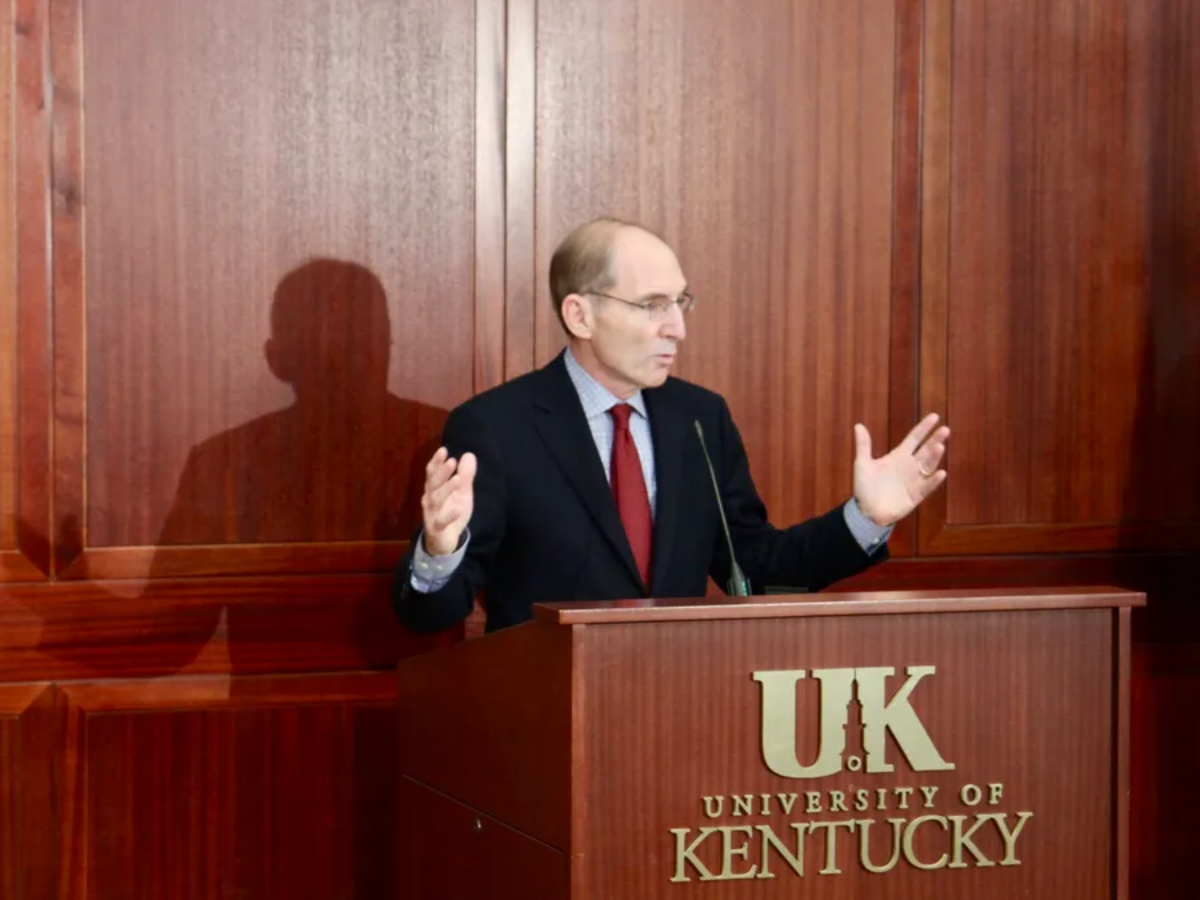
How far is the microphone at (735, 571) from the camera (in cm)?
318.2
